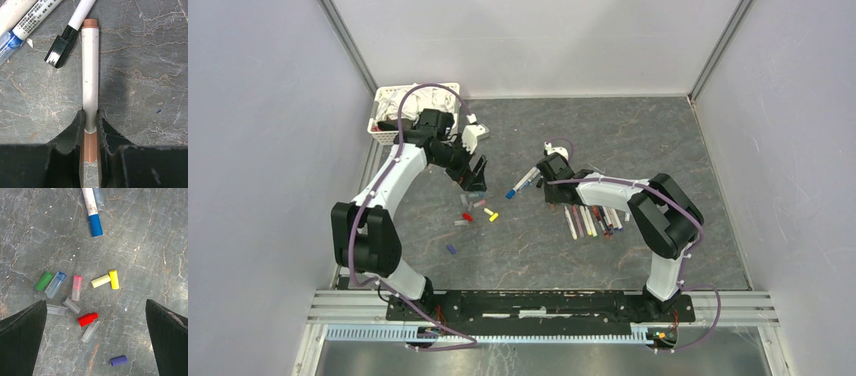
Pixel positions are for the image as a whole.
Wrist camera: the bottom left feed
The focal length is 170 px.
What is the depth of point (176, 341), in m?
0.090
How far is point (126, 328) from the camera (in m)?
0.312
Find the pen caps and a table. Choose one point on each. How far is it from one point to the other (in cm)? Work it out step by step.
Pen caps: at (87, 319), depth ≈ 27.9 cm
Table: at (172, 259), depth ≈ 30.8 cm
Difference across the image ≈ 18.5 cm
Depth difference = 30.8 - 27.9 = 2.9 cm
Total distance = √(difference across the image² + depth difference²) = √(18.5² + 2.9²) = 18.7 cm
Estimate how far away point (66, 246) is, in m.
0.259
